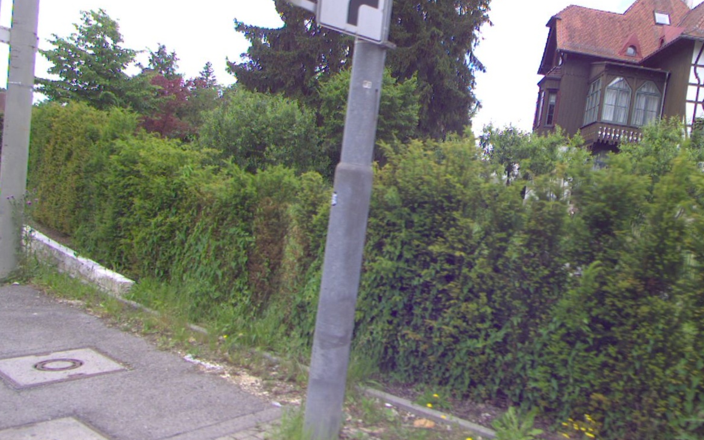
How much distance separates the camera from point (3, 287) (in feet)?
26.4

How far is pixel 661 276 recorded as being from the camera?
142 inches

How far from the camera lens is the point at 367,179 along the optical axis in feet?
11.2

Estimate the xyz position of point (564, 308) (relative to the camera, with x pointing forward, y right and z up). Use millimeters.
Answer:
(3920, 1464, -584)

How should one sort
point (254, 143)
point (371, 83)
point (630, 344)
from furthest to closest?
1. point (254, 143)
2. point (630, 344)
3. point (371, 83)

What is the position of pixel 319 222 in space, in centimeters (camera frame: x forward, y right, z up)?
(566, -29, -2)

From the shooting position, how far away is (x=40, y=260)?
28.6 ft

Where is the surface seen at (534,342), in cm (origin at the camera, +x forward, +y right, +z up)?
(420, 134, -87)

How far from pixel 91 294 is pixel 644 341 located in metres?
6.44

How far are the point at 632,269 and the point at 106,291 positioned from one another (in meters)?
6.26

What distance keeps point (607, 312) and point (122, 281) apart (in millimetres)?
6189

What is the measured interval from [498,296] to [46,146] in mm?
10587

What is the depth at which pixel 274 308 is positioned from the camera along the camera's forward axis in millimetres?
6106

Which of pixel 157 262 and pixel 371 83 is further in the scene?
pixel 157 262

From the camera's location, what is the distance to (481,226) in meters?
4.59

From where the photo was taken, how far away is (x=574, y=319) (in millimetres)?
3866

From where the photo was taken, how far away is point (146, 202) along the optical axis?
8.15 metres

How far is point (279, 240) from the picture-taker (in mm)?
6502

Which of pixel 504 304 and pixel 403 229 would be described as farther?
pixel 403 229

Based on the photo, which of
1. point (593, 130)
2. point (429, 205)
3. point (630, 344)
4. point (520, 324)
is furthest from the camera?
point (593, 130)

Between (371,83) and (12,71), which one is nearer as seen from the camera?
(371,83)

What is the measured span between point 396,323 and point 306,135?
15916 mm

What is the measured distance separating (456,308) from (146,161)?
534 centimetres
